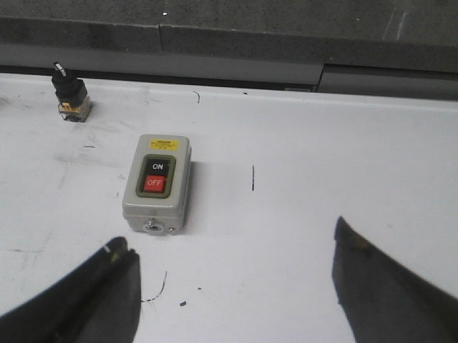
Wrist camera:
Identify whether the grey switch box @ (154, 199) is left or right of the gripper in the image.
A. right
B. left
B
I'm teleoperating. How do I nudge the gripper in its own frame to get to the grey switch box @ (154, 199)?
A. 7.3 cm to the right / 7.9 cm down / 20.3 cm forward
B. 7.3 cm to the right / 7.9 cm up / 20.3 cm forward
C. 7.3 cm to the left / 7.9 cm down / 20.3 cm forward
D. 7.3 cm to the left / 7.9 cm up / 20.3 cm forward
C
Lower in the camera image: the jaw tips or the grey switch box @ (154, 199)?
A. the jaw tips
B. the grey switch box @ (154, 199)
A
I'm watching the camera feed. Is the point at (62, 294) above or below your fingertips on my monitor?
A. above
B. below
B
